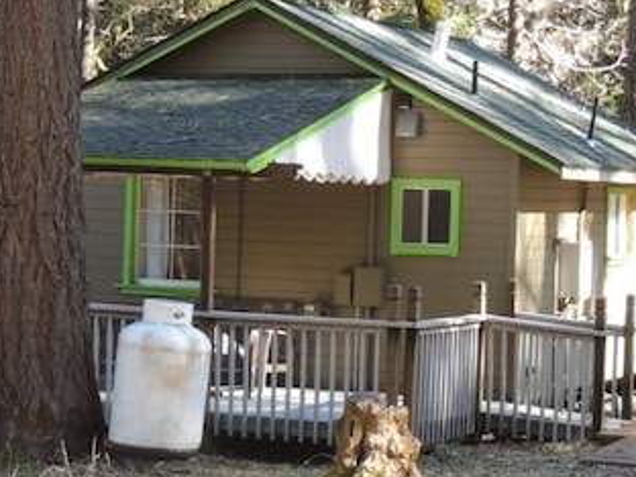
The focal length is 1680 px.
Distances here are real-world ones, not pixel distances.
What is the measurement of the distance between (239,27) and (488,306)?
452 cm

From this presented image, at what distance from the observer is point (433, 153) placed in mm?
17748

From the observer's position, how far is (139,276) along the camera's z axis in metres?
18.1

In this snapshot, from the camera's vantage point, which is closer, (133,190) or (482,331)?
(482,331)

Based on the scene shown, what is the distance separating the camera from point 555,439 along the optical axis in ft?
49.4

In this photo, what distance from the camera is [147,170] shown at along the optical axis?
15386mm

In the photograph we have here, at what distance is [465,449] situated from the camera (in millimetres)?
14867

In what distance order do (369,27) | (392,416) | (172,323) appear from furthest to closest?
(369,27)
(172,323)
(392,416)

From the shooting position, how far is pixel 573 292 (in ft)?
60.5

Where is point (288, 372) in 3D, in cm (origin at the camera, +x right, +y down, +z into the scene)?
(-24, 110, 1387)

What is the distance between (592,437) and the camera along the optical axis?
15.0 m

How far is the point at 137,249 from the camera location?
18106mm

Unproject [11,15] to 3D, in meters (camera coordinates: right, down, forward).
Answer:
(-2.40, -1.75, 13.09)

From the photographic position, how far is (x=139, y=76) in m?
19.8

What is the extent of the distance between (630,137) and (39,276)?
10.1 meters

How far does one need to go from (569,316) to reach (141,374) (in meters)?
6.69

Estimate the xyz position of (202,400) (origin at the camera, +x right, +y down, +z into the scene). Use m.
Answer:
(-0.91, 1.28, 13.22)

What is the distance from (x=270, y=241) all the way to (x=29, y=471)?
5682mm

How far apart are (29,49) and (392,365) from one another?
3907mm

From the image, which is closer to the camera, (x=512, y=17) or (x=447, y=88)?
(x=447, y=88)

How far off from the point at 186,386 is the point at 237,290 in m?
5.13

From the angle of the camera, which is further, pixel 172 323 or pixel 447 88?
pixel 447 88

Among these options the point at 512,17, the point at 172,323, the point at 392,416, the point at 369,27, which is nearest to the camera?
the point at 392,416
